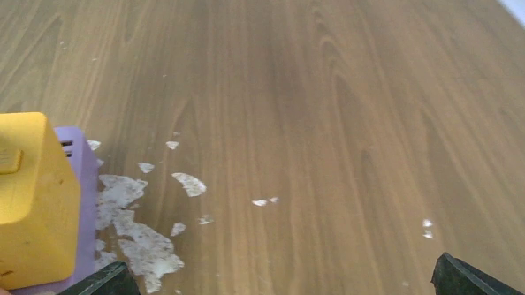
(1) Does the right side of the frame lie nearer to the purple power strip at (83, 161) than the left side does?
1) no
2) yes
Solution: 1) no
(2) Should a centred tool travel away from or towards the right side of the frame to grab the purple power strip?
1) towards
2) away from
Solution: 2) away from
